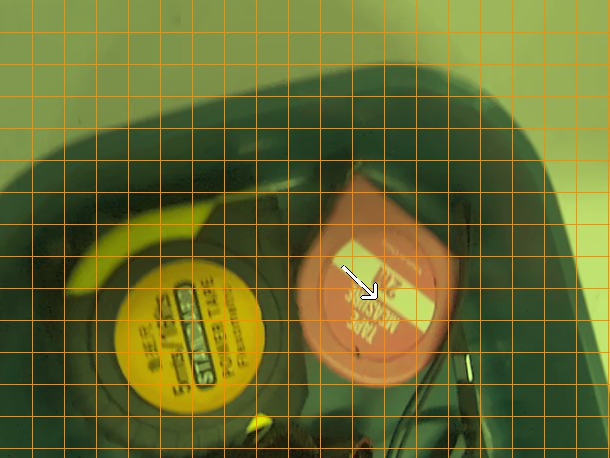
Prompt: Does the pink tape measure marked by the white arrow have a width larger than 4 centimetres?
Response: Yes.

